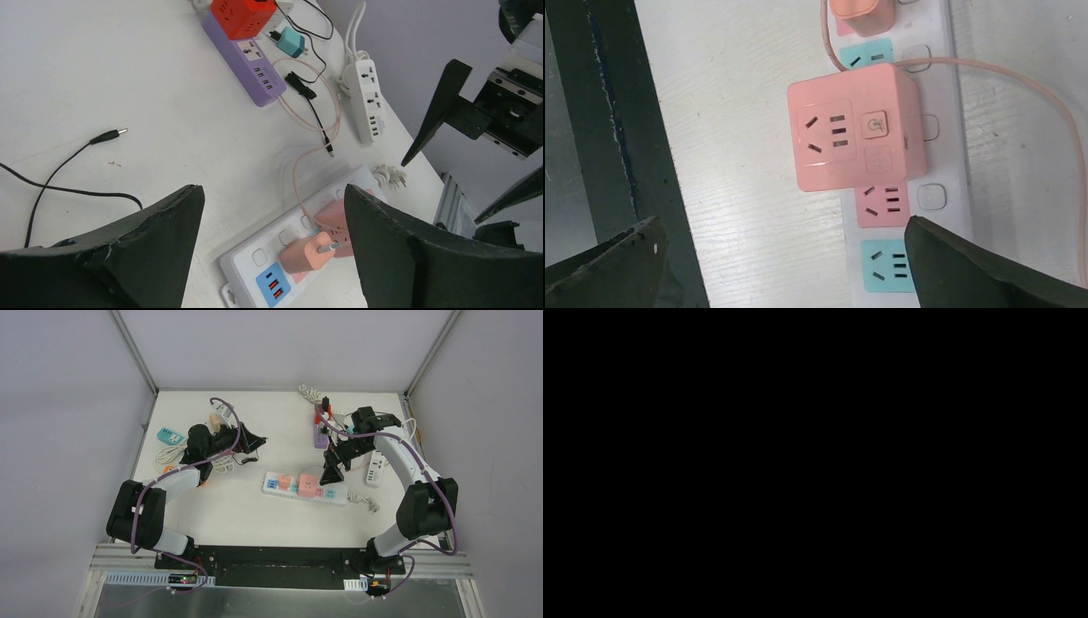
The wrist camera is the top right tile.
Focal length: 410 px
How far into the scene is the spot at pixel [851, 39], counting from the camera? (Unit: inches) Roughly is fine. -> Approx. 10 in.
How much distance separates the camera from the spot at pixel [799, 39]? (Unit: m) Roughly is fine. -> Approx. 0.31 m.
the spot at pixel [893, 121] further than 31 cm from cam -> Nope.
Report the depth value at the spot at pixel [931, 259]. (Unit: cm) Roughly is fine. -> Approx. 13 cm.
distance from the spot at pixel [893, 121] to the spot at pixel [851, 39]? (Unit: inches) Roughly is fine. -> Approx. 3 in.
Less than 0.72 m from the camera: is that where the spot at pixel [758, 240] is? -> Yep.
